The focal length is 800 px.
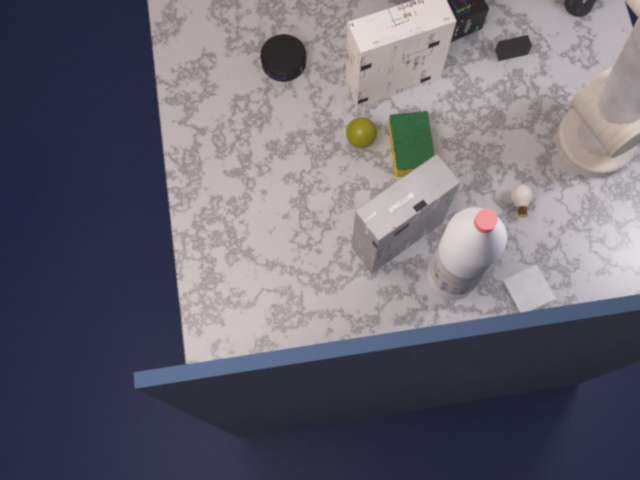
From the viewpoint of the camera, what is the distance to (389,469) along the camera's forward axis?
6.920 feet

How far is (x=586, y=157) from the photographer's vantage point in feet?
4.610

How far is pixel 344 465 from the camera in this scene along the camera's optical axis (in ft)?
6.934

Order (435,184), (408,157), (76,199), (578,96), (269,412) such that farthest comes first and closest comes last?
(76,199)
(269,412)
(408,157)
(578,96)
(435,184)

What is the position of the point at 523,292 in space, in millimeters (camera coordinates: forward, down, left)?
(1367, 90, -349)

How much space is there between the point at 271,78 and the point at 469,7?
1.262 ft

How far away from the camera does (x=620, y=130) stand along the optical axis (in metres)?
1.277

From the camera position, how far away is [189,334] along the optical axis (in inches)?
53.43

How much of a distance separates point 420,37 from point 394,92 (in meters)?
0.176

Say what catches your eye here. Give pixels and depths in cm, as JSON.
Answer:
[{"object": "box", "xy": [397, 49], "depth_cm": 132.0}, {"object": "can", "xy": [283, 57], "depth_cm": 146.8}]

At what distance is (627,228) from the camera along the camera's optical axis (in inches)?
55.25

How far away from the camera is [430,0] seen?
4.303ft

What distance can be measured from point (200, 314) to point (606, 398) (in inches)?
50.92

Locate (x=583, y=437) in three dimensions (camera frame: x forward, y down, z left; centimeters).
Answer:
(212.8, 52.7, -70.3)

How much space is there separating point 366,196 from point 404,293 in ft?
0.618

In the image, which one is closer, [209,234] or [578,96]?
[578,96]

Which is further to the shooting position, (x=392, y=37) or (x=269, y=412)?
(x=269, y=412)

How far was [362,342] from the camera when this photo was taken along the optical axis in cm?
99.5
